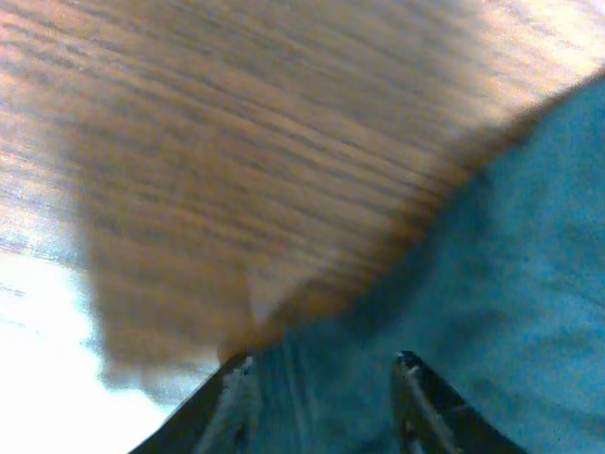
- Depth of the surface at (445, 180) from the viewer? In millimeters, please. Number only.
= 112
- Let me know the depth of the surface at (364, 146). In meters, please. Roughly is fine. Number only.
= 0.10
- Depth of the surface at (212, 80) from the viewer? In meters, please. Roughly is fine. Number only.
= 0.09
